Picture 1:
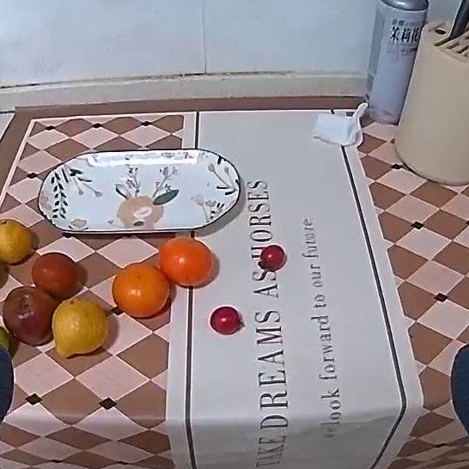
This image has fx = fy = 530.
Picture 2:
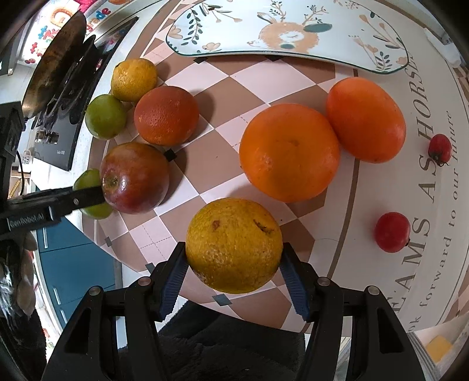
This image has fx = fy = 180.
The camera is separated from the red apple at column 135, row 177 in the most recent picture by 11.8 cm.
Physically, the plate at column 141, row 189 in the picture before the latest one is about 28.0 cm in length.
